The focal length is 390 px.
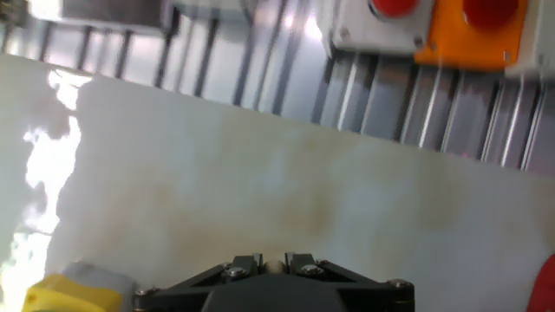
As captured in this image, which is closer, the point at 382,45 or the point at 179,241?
the point at 382,45

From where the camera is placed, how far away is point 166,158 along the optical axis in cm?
37.7

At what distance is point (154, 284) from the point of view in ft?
1.245

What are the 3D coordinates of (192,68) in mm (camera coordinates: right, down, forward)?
(-84, -81, 377)

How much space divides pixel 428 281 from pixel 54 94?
39.9cm

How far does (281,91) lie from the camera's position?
1.232 feet

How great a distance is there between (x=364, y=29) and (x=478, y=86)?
0.463 feet

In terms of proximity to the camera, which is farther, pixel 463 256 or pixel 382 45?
pixel 463 256

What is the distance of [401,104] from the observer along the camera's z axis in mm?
372

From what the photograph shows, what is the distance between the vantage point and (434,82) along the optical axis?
1.217ft

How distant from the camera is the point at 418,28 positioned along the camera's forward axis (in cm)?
30.2

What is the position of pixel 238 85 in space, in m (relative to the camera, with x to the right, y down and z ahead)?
(-0.040, -0.064, 0.377)

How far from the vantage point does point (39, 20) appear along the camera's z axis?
38.0 centimetres

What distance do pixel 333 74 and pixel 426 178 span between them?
0.131 metres

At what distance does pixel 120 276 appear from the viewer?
379 millimetres

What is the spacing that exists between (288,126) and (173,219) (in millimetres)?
142

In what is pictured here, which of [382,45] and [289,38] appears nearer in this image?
[382,45]

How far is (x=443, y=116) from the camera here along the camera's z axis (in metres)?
0.371

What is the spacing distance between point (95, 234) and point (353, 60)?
0.299 metres

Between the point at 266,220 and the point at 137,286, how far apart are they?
0.461 ft

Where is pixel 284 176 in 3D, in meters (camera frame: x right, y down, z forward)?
(0.005, 0.023, 0.374)
